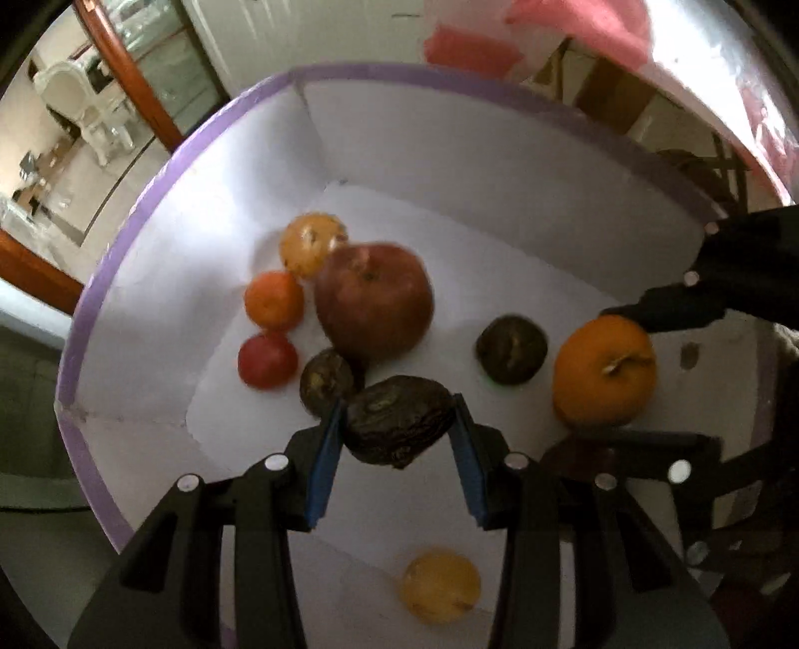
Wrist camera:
Checking the small red tomato against the orange at x=605, y=366, the farther from the camera turns out to be the small red tomato.
Side to side, the width of the dark wrinkled fruit at x=398, y=418 is about 39 mm.
